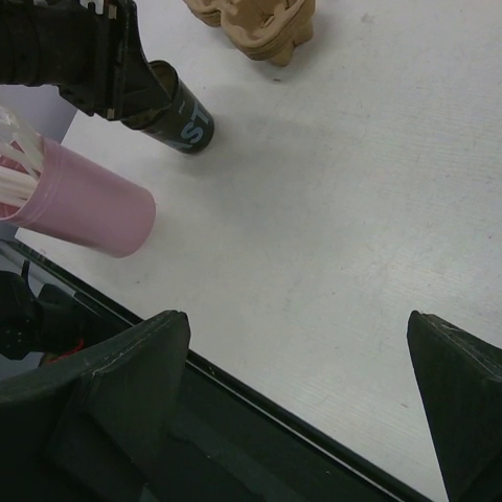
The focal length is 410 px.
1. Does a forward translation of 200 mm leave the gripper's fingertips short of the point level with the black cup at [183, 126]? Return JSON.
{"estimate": true}
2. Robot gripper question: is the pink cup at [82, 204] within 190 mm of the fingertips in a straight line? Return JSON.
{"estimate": false}
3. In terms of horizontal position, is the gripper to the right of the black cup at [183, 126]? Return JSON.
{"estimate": true}
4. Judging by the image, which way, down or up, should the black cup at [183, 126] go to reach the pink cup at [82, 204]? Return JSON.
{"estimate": "down"}
